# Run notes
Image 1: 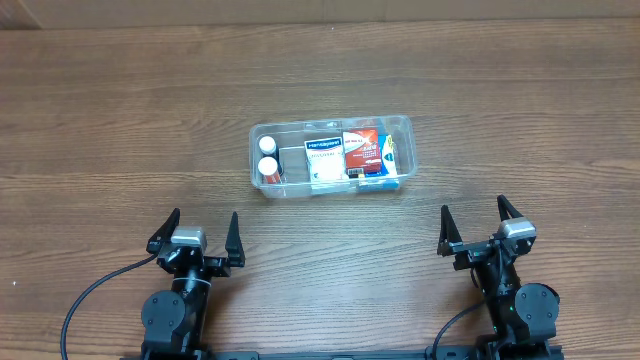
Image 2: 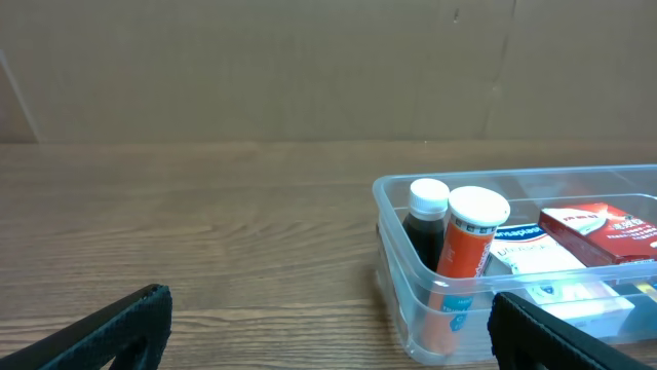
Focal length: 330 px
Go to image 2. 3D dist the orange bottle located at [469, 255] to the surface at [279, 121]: 46.5 centimetres
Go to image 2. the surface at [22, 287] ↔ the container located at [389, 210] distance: 34.2 centimetres
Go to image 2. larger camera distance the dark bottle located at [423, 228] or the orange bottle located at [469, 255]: the dark bottle
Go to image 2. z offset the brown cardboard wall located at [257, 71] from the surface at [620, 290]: 33.0 centimetres
